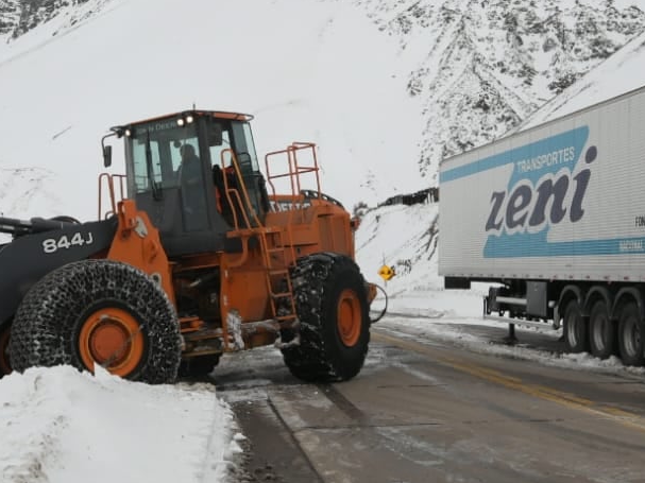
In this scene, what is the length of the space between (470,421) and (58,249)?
4341 millimetres

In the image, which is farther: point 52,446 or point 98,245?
point 98,245

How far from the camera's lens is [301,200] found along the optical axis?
14877 millimetres

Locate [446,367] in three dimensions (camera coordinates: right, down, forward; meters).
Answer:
(1.73, 1.75, 15.78)

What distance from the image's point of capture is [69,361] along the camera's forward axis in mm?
10315

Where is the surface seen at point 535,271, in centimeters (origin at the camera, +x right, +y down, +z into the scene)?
(368, 50, 1955)

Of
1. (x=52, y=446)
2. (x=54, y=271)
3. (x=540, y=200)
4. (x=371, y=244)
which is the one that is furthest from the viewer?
(x=371, y=244)

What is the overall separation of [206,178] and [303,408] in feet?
10.1

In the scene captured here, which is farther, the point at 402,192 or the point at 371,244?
the point at 402,192

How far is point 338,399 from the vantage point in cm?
1223

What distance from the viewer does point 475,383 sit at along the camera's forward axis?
13638 millimetres

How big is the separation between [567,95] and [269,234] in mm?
50431

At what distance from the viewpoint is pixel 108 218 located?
11.7 m

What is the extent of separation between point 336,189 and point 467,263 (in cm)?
5030

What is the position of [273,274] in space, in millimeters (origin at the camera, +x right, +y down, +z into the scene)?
(-597, 391, 13488)

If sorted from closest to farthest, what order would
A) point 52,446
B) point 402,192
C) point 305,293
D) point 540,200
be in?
point 52,446 → point 305,293 → point 540,200 → point 402,192

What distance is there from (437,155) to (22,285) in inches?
2643

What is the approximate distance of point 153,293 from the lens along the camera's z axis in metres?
11.0

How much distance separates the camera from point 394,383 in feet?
45.1

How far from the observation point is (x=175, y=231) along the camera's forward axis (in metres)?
13.0

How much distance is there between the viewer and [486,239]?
22473 mm

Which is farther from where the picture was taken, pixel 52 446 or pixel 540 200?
pixel 540 200

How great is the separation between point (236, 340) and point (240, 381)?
1967 millimetres
